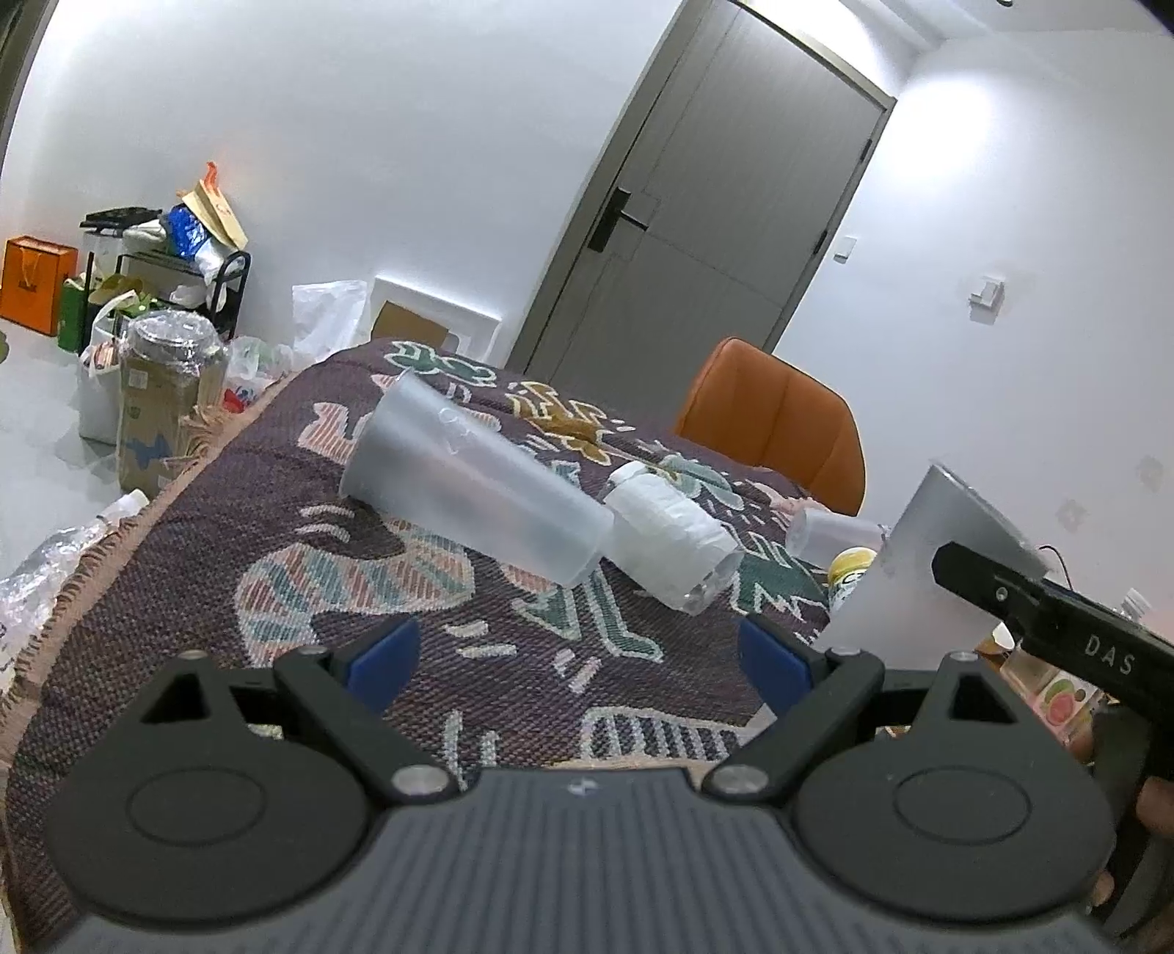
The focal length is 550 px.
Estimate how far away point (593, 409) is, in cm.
67.5
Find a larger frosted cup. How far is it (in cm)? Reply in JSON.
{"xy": [470, 492], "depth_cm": 30.6}
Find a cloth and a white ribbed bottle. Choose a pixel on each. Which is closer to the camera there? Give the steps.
Cloth: at (221, 558), depth ≈ 22.5 cm
White ribbed bottle: at (672, 540), depth ≈ 34.8 cm
Comparison: 22.5 < 34.8
Closer to the camera: cloth
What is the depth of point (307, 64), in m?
1.208
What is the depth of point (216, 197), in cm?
130.8
